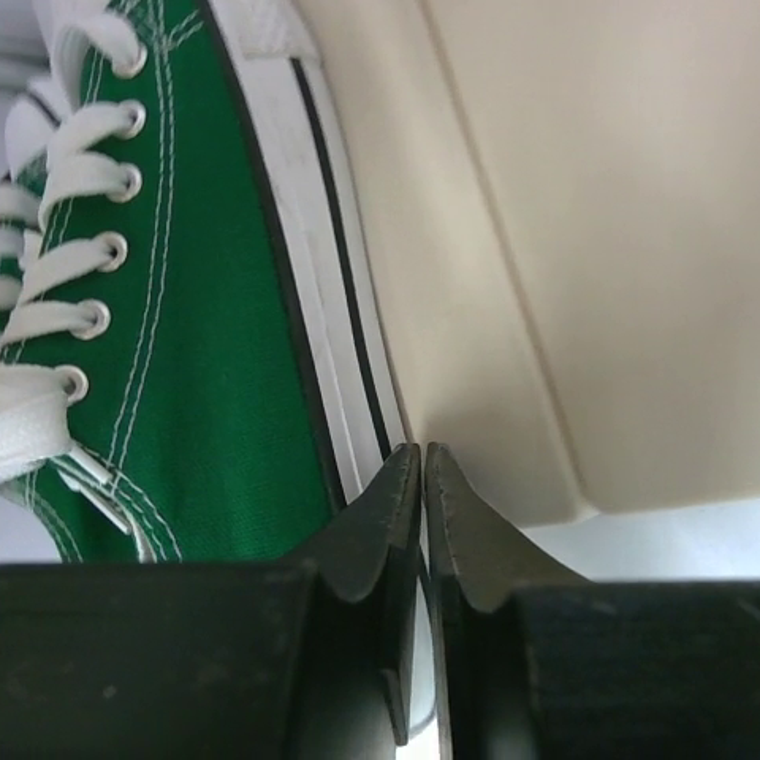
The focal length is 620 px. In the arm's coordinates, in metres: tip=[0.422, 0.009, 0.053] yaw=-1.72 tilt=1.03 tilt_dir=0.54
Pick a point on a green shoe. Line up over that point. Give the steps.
Green shoe: pixel (205, 319)
Where the gripper would land: (430, 458)
Error right in the image ≈ -0.054 m
Error up in the image ≈ 0.033 m
Image right, in the arm's axes = (cos(yaw), sin(yaw)) = (cos(-1.72), sin(-1.72)) = (-0.149, -0.989)
Image up, in the arm's axes = (-sin(yaw), cos(yaw)) = (0.989, -0.149)
Move = error right × image right + error up × image up = -0.054 × (-0.149, -0.989) + 0.033 × (0.989, -0.149) = (0.041, 0.048) m
New position = tip + move = (0.422, 0.009) + (0.041, 0.048) = (0.463, 0.057) m
Distance to move = √(0.041² + 0.048²) = 0.063 m
Already lined up (within 0.02 m)? 0.063 ≥ 0.02, so no
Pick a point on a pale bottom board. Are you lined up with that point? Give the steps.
Pale bottom board: pixel (664, 238)
Where the gripper would land: (430, 458)
Error right in the image ≈ 0.056 m
Error up in the image ≈ 0.049 m
Image right, in the arm's axes = (cos(yaw), sin(yaw)) = (cos(-1.72), sin(-1.72)) = (-0.149, -0.989)
Image up, in the arm's axes = (-sin(yaw), cos(yaw)) = (0.989, -0.149)
Move = error right × image right + error up × image up = 0.056 × (-0.149, -0.989) + 0.049 × (0.989, -0.149) = (0.040, -0.063) m
New position = tip + move = (0.422, 0.009) + (0.040, -0.063) = (0.462, -0.054) m
Distance to move = √(0.040² + (-0.063)²) = 0.075 m
Lined up (within 0.02 m)? 0.075 ≥ 0.02, so no
